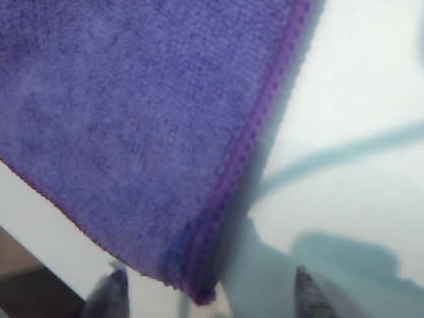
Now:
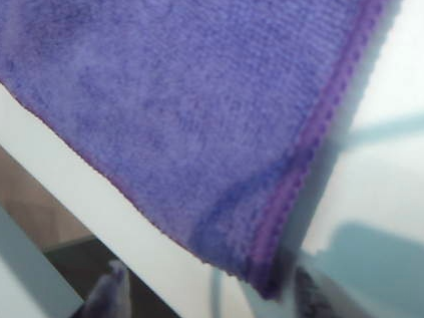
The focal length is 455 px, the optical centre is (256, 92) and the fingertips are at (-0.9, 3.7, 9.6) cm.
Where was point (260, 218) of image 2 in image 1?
[194, 228]
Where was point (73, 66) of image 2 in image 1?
[19, 93]
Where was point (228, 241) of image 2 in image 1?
[164, 252]
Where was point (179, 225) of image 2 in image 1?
[120, 240]
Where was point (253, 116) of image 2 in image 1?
[189, 138]
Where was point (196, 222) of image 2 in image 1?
[136, 236]
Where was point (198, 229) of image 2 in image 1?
[138, 243]
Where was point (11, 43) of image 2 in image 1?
out of view
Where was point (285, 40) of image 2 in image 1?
[217, 71]
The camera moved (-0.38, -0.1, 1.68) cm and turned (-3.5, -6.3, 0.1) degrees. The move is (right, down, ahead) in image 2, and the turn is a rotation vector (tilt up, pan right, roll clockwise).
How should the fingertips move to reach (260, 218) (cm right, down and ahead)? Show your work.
Match in image 1: (194, 228)
Lens distortion: small
With the camera's turn undone = (194, 228) rotated by (3.5, 6.3, -0.1) degrees = (245, 197)
Disparity in y = 197 − 218 = -21 px
Pixels from centre = 197 − 92 = 105 px
Depth = (focal length × move down − pixels from centre × move ahead) / disparity = (455 × (-0.1) − 105 × 1.68) / (-21) = (-45.5 − 176.4) / (-21) = -221.9 / (-21) = 10.6 cm
Right of the camera = (x − centre x) × depth / focal length = (260 − 256) × 10.6 / 455 = 0.1 cm
Down from the camera = (y − centre y) × depth / focal length = (218 − 92) × 10.6 / 455 = 2.9 cm
Offset = (right, down, depth) − fingertips = (0.1, 2.9, 10.6) − (-0.9, 3.7, 9.6) = (1.0, -0.8, 1.0) cm
Is that point where the fingertips would close? maybe
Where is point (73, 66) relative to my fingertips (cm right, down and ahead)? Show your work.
Match in image 1: (19, 93)
Lens distortion: small
With the camera's turn undone = (19, 93) rotated by (3.5, 6.3, -0.1) degrees = (79, 66)
Disparity in x = 79 − 73 = 6 px, too small to triangulate
Depth ≈ 16.0 cm
Right of the camera = (x − centre x) × depth / focal length = (73 − 256) × 16.0 / 455 = -6.4 cm
Down from the camera = (y − centre y) × depth / focal length = (66 − 92) × 16.0 / 455 = -0.9 cm
Offset = (right, down, depth) − fingertips = (-6.4, -0.9, 16.0) − (-0.9, 3.7, 9.6) = (-5.5, -4.6, 6.4) cm
Is that point where the fingertips would close? no
